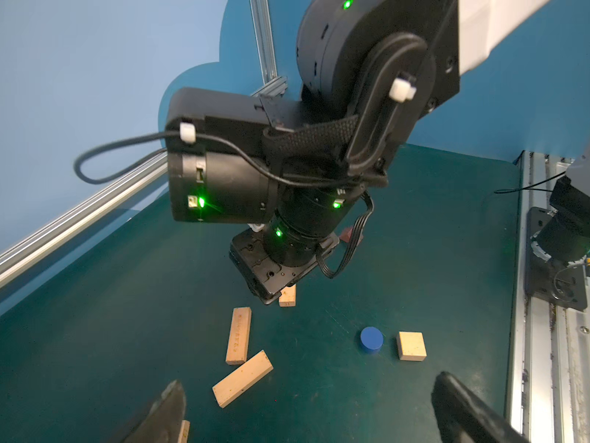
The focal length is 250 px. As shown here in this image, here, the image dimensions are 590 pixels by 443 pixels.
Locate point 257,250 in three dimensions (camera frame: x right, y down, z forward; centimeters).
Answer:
(-3.5, 2.7, 23.3)

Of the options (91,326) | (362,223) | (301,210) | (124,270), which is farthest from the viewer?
(124,270)

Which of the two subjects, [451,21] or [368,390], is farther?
[368,390]

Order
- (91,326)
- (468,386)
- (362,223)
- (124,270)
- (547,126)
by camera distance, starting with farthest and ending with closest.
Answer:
(547,126) > (124,270) > (91,326) > (468,386) > (362,223)

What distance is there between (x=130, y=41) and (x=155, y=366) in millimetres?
545

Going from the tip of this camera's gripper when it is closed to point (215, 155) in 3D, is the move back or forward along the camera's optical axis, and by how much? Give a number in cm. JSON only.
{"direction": "forward", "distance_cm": 4.6}

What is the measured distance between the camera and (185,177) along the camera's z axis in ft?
0.430

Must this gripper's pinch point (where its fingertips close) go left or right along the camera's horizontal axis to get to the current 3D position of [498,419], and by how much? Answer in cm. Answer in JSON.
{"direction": "right", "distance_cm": 5.3}

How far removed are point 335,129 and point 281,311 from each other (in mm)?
305

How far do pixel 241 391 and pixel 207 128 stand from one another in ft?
0.972

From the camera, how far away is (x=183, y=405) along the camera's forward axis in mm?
87

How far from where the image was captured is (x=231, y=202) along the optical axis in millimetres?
141

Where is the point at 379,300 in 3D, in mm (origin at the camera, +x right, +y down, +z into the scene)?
(133, 116, 372)

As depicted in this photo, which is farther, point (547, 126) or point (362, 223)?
point (547, 126)

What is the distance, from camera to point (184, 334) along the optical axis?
37.0 cm

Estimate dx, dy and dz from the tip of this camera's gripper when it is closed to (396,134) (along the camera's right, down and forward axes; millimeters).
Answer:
(54, -104, 52)

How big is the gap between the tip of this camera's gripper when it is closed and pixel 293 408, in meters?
0.253

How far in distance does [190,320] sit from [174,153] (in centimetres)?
32.7

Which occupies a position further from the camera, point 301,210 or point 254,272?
point 254,272

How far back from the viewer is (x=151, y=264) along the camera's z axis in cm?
47.2

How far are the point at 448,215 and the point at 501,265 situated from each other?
0.403ft

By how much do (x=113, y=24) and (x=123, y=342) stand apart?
1.680ft

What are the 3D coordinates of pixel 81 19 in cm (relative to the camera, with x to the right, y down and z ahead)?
(-34.6, -30.4, 45.5)

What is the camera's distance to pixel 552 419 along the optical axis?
0.816 ft

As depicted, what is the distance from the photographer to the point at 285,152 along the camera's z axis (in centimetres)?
13.4

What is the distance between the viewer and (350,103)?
13.8 cm

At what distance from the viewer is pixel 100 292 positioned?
43.8cm
